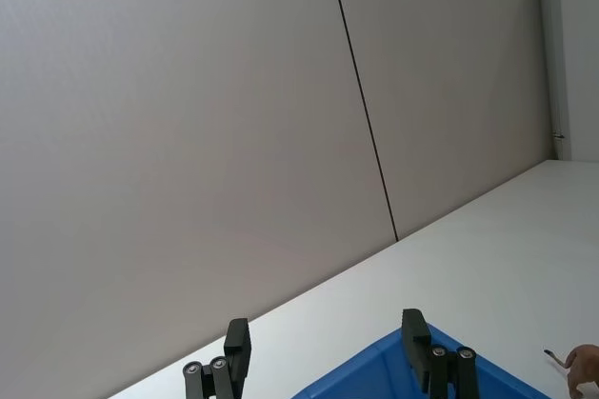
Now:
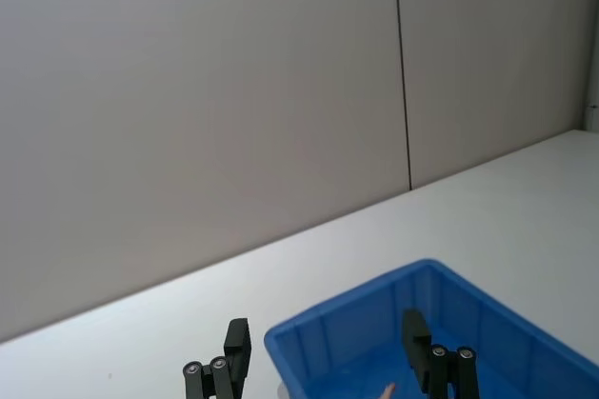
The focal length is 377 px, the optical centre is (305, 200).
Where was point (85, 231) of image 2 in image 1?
[68, 330]
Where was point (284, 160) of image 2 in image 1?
[265, 230]
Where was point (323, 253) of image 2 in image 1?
[315, 320]
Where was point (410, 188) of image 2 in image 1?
[397, 238]
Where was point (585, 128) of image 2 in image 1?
[557, 157]
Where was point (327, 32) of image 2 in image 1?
[292, 104]
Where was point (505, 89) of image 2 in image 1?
[473, 131]
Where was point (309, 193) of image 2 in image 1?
[296, 259]
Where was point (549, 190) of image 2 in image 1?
[532, 225]
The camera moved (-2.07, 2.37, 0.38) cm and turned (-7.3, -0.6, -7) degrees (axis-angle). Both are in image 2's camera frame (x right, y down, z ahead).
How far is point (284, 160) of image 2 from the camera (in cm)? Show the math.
Same point in image 1: (265, 230)
Lens distortion: small
Without the rotation = (265, 230) rotated by (7.3, 0.6, 7) degrees = (269, 177)
Disparity in y = 177 - 160 = 17 px
Pixels from centre = 177 - 200 = -23 px
Depth = (focal length × move down - pixels from centre × move ahead) / disparity = (377 × 2.37 - (-23) × 0.38) / 17 = (893.49 - (-8.74)) / 17 = 902.23 / 17 = 53.1 cm
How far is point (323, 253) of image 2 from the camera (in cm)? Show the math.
Same point in image 1: (315, 320)
Lens distortion: small
Without the rotation = (315, 320) rotated by (7.3, 0.6, 7) degrees = (307, 270)
Disparity in y = 270 - 253 = 17 px
Pixels from centre = 270 - 200 = 70 px
Depth = (focal length × move down - pixels from centre × move ahead) / disparity = (377 × 2.37 - 70 × 0.38) / 17 = (893.49 - 26.6) / 17 = 866.89 / 17 = 51.0 cm
